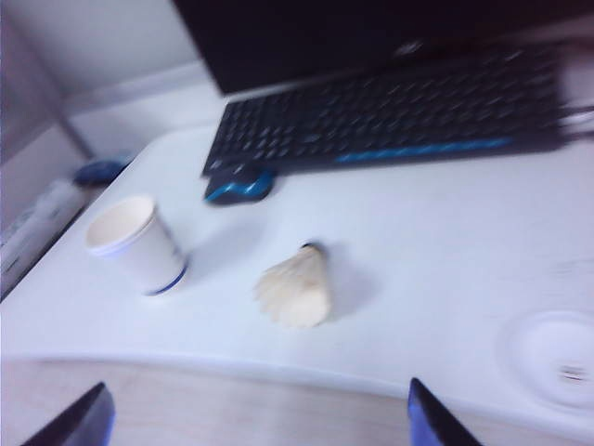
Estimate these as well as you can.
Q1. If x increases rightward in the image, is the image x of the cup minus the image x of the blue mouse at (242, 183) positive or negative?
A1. negative

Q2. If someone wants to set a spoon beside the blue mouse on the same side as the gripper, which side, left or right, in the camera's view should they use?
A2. right

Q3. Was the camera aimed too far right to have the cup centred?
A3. yes

